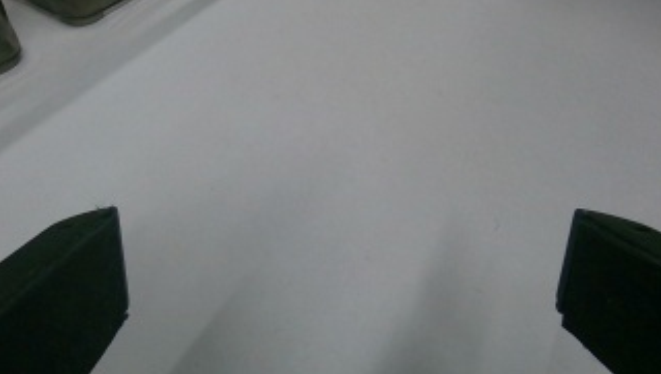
1. how far away is point [362, 131] from the camera in this shot
(1) 176 mm (2) 110 mm
(1)
2. Depth reading at point [116, 13]?
(1) 70 mm (2) 117 mm (3) 198 mm (4) 41 mm
(3)
3. With point [184, 341] as zero, what's the depth of point [385, 201]?
(1) 83 mm (2) 39 mm
(2)
4. Is it more than 100 mm from the camera to point [354, 63]?
(1) No (2) Yes
(2)
5. Point [463, 85] and point [87, 207]: which one is nearer to the camera?
(1) point [87, 207] (2) point [463, 85]
(1)
6. How far off is point [385, 201] from point [354, 63]?
(1) 75 mm (2) 40 mm (3) 141 mm (4) 21 mm
(1)
7. What's the spatial distance between point [184, 341] and point [362, 131]?
(1) 56 mm (2) 31 mm (3) 100 mm
(3)
